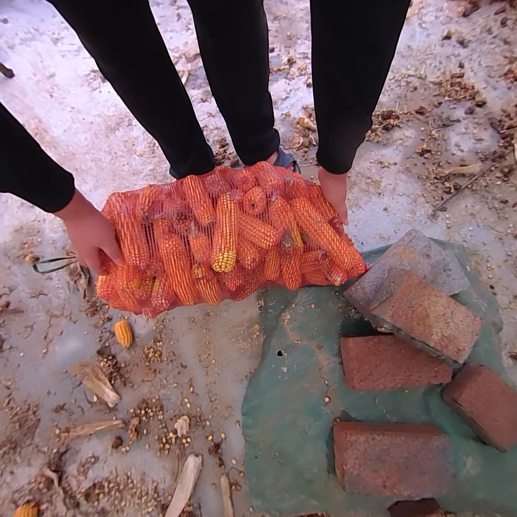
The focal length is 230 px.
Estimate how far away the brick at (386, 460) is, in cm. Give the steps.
Endpoints: (334, 459), (452, 463)
True size ≈ 25.6 cm
Apparent size = √((452 − 334)² + (463 − 459)²) = 118 px
Depth = focal length × true size ÷ apparent size = 230 × 25.6 ÷ 118 = 49.9 cm
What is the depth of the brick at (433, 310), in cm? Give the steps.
Endpoints: (384, 284), (476, 341)
True size ≈ 23.0 cm
Apparent size = √((476 − 384)² + (341 − 284)²) = 108 px
Depth = focal length × true size ÷ apparent size = 230 × 23.0 ÷ 108 = 49.0 cm
